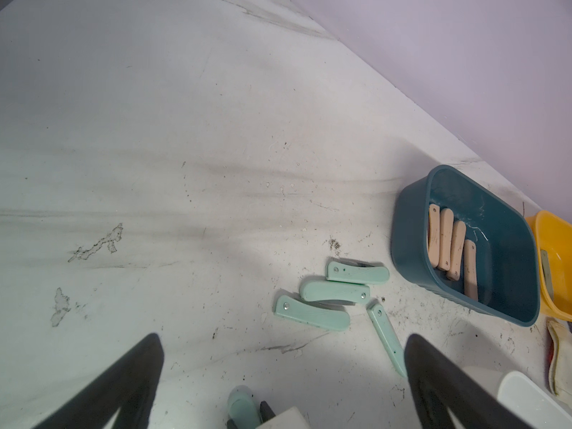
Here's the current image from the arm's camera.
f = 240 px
> is the gripper right of the teal box located at (x=406, y=242)
No
> Figure out the distance from the fingertips to the peach knives located at (x=444, y=242).
Around 37.8 centimetres
> Advance the TCP 8.5 centimetres along its approach direction: would it remain short of the teal box located at (x=406, y=242)?
Yes
